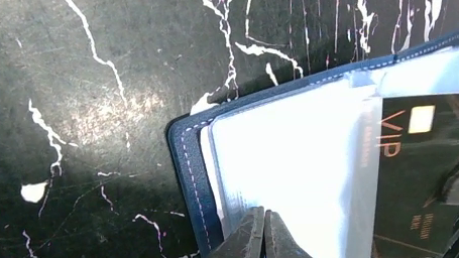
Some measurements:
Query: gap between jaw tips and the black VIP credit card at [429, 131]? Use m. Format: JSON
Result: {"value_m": 0.075}
